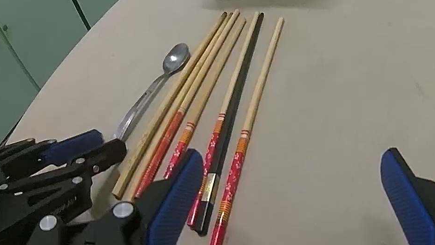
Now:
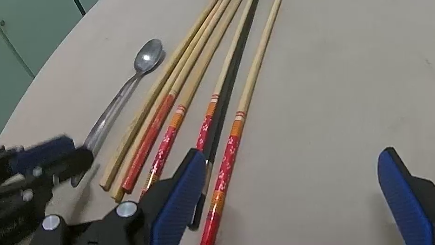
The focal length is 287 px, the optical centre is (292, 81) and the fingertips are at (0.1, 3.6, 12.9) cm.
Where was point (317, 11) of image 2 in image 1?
[317, 34]
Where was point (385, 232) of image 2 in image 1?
[380, 243]
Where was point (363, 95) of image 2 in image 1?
[359, 114]
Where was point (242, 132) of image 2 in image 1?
[247, 148]
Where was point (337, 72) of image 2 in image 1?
[334, 93]
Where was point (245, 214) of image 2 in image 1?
[250, 223]
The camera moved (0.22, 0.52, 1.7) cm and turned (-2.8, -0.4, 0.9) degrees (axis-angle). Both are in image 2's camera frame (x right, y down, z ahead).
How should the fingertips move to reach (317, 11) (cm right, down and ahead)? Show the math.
Match in image 1: (317, 34)
Lens distortion: small
With the camera's turn undone = (317, 34) rotated by (2.8, 0.4, -0.9) degrees = (318, 19)
Shift in y = 19 - 11 = 8 px, too small to triangulate
Depth ≈ 25.3 cm
Right of the camera = (x - centre x) × depth / focal length = (317 - 292) × 25.3 / 287 = 2.2 cm
Down from the camera = (y - centre y) × depth / focal length = (11 - 81) × 25.3 / 287 = -6.2 cm
Offset = (right, down, depth) - fingertips = (2.2, -6.2, 25.3) - (0.1, 3.6, 12.9) = (2.1, -9.8, 12.4) cm
Would the fingertips close on that exact spot? no
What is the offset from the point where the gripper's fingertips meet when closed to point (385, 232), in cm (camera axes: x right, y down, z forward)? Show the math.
Match in image 1: (380, 243)
Lens distortion: too large to triangulate
Depth ≈ 12.1 cm
Right of the camera ≈ 4.5 cm
Down from the camera ≈ 7.4 cm
Offset = (right, down, depth) - fingertips = (4.5, 7.4, 12.1) - (0.1, 3.6, 12.9) = (4.4, 3.8, -0.8) cm
Would the fingertips close on that exact spot? no
